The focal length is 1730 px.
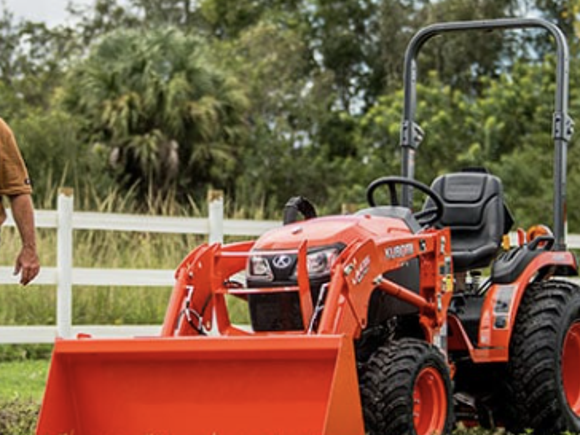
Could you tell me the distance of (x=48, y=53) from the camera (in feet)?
175

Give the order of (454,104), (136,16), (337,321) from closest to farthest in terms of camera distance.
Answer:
(337,321) → (454,104) → (136,16)

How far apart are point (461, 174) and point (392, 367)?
2154 mm

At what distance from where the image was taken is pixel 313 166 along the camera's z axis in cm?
4015

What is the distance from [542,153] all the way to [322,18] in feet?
41.7

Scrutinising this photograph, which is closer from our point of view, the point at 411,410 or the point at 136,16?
the point at 411,410

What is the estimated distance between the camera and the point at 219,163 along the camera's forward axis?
3336 centimetres

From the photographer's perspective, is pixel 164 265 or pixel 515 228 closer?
pixel 515 228

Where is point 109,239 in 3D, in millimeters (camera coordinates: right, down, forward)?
(-1876, 232, 17954)

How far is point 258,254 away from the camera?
846 centimetres

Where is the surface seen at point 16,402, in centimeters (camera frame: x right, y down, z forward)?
(-175, 118, 1107)

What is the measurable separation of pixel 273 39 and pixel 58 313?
31.0 meters

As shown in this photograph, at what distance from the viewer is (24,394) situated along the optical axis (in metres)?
11.9

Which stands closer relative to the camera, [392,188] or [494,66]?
[392,188]

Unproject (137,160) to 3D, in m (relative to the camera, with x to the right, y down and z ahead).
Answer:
(-2.88, -1.09, 32.75)

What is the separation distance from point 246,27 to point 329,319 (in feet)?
139

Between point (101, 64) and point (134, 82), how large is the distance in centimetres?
73

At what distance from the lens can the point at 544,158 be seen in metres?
37.9

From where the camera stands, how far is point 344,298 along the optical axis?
26.4 ft

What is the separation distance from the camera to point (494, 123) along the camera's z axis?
40.6 meters

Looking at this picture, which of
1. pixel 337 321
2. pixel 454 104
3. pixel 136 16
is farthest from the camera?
pixel 136 16

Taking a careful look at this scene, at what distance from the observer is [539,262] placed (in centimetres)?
965

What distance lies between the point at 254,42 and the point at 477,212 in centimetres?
3527
